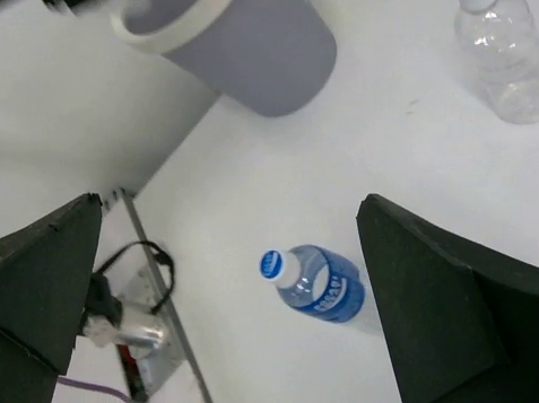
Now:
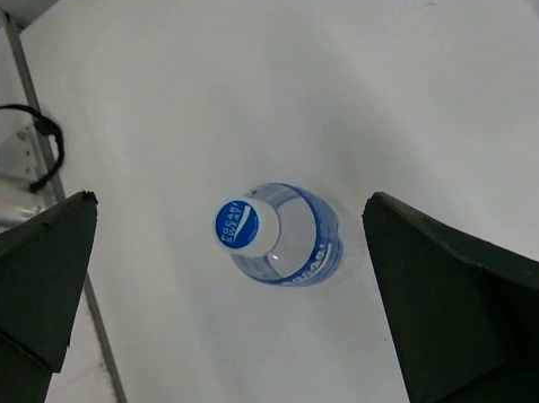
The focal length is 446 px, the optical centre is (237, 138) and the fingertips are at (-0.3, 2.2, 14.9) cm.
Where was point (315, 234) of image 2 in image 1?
[328, 269]
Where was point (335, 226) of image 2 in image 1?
[351, 271]
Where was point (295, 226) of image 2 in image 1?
[312, 266]
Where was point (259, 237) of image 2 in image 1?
[285, 270]
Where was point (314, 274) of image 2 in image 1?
[337, 302]
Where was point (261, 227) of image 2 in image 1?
[285, 264]
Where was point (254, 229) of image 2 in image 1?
[281, 265]
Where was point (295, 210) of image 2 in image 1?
[312, 257]
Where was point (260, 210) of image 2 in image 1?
[285, 255]
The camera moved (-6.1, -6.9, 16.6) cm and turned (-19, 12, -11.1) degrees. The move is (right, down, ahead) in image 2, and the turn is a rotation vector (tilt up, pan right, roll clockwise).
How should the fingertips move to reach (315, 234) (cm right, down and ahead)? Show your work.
Same point in image 1: (328, 269)
Lens distortion: small
Without the rotation = (328, 269) rotated by (19, -12, 11.1) degrees = (220, 122)
Shift in y = 122 - 234 = -112 px
Pixels from centre = 122 - 138 = -16 px
Depth = (focal length * move down - pixels from centre * move ahead) / shift = (446 * (-6.9) - (-16) * 16.6) / (-112) = (-3077.4 - (-265.6)) / (-112) = -2811.8 / (-112) = 25.1 cm
Right of the camera = (x - centre x) * depth / focal length = (315 - 237) * 25.1 / 446 = 4.4 cm
Down from the camera = (y - centre y) * depth / focal length = (234 - 138) * 25.1 / 446 = 5.4 cm
Offset = (right, down, depth) - fingertips = (4.4, 5.4, 25.1) - (-0.3, 2.2, 14.9) = (4.7, 3.2, 10.2) cm
Is that point where the fingertips would close? no
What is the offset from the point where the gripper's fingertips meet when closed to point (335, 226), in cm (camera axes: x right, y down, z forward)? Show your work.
Same point in image 1: (351, 271)
Lens distortion: small
Without the rotation = (351, 271) rotated by (19, -12, 11.1) degrees = (240, 127)
Shift in y = 127 - 226 = -99 px
Pixels from centre = 127 - 138 = -11 px
Depth = (focal length * move down - pixels from centre * move ahead) / shift = (446 * (-6.9) - (-11) * 16.6) / (-99) = (-3077.4 - (-182.6)) / (-99) = -2894.8 / (-99) = 29.2 cm
Right of the camera = (x - centre x) * depth / focal length = (335 - 237) * 29.2 / 446 = 6.4 cm
Down from the camera = (y - centre y) * depth / focal length = (226 - 138) * 29.2 / 446 = 5.8 cm
Offset = (right, down, depth) - fingertips = (6.4, 5.8, 29.2) - (-0.3, 2.2, 14.9) = (6.7, 3.6, 14.3) cm
Is that point where the fingertips would close? no
